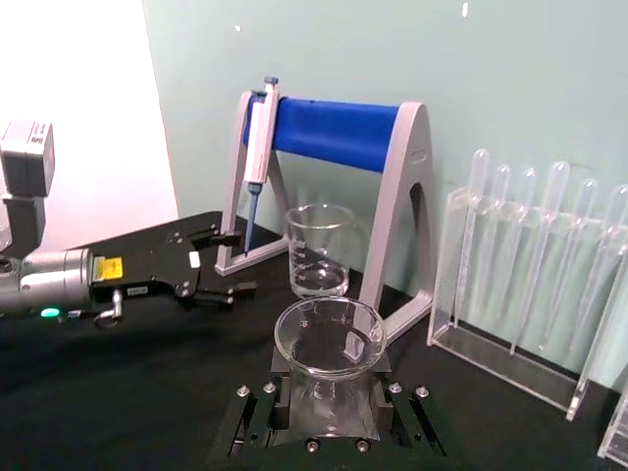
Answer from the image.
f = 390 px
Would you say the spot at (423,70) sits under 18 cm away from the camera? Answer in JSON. {"value": false}
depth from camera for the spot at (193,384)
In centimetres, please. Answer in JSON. {"value_cm": 40.0}
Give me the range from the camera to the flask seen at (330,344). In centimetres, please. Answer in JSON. {"value_cm": 17.5}
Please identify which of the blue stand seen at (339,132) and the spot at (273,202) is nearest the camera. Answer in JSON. {"value": "blue stand seen at (339,132)"}
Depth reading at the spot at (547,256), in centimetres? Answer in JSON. {"value_cm": 39.1}
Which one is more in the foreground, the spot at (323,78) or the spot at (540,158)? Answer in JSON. {"value": "spot at (540,158)"}
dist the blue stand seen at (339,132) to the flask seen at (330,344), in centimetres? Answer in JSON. {"value_cm": 31.3}
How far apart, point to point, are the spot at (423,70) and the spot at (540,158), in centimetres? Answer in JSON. {"value_cm": 16.2}
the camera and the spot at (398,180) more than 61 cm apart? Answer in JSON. {"value": false}
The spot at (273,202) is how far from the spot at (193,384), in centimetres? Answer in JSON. {"value_cm": 40.1}
